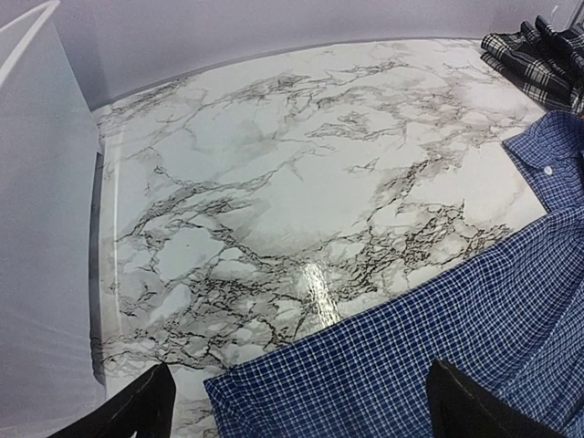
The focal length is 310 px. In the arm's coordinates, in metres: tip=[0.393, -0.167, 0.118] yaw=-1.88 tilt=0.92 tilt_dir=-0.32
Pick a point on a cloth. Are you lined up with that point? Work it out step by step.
Cloth: pixel (457, 319)
Where the gripper would land, going straight down: (299, 380)
Error right in the image ≈ 0.112 m
Error up in the image ≈ 0.033 m
Image right, in the arm's axes = (cos(yaw), sin(yaw)) = (cos(-1.88), sin(-1.88)) = (-0.304, -0.953)
Image up, in the arm's axes = (-sin(yaw), cos(yaw)) = (0.953, -0.304)
Move = error right · image right + error up · image up = 0.112 · (-0.304, -0.953) + 0.033 · (0.953, -0.304) = (-0.003, -0.117) m
Goal = tip + move = (0.393, -0.167) + (-0.003, -0.117) = (0.390, -0.284) m
Distance to move = √((-0.003)² + (-0.117)²) = 0.117 m
Lined up (within 0.02 m)? 0.117 ≥ 0.02, so no
